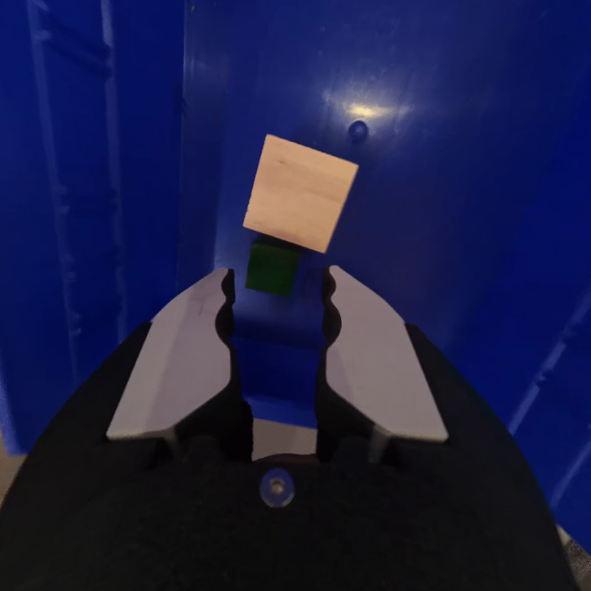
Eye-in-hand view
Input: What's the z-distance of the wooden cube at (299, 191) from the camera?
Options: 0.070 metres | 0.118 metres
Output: 0.118 metres
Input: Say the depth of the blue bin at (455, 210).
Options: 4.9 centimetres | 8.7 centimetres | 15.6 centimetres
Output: 15.6 centimetres
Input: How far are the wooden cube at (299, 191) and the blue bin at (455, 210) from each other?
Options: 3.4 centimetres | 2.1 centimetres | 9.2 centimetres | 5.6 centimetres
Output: 9.2 centimetres
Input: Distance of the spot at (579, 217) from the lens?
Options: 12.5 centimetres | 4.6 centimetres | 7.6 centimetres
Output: 12.5 centimetres
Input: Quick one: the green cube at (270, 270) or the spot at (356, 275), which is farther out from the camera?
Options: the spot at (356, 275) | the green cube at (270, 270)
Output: the spot at (356, 275)
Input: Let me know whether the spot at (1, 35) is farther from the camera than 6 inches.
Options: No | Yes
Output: No
